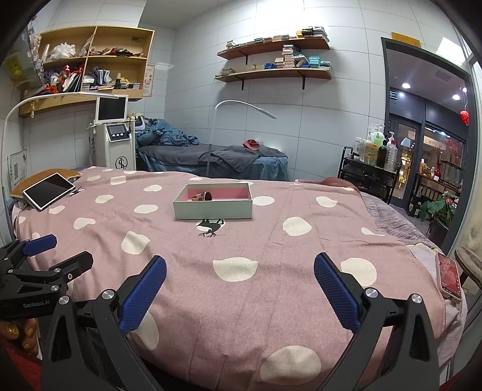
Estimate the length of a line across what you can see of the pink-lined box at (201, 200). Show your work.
Physical span ≈ 19.4 cm
Edges: (173, 201), (251, 200)
Span in pixels = √((251 - 173)² + (201 - 200)²) = 78 px
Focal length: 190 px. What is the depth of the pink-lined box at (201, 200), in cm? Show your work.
Depth = focal length × physical span / span in pixels = 190 × 19.4 / 78 = 47.3 cm
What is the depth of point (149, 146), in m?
1.857
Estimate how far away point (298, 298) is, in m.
0.215
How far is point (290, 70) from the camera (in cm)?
121.3
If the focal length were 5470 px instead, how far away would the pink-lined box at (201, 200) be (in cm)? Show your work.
Depth = focal length × physical span / span in pixels = 5470 × 19.4 / 78 = 1360.5 cm
